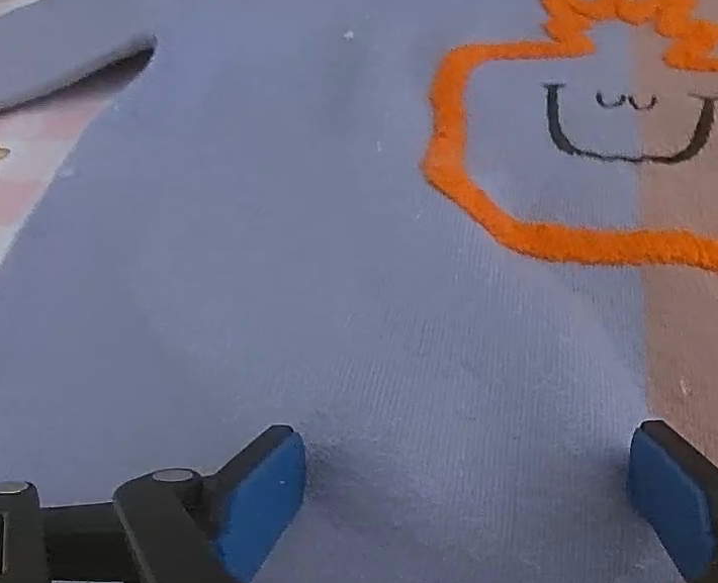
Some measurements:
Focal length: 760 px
- Depth to the surface at x=585, y=485, please. (in inches) Leave out the unit.
= 6.2
- Would you say the surface at x=283, y=61 lies more than 6 inches from where the camera is? Reply YES or NO.
= YES
- what is distance of the surface at x=162, y=20 to the camera
(in inches) Leave out the unit.
= 13.2
- distance from camera to the surface at x=474, y=566? (in inches) Leave out the unit.
= 6.0
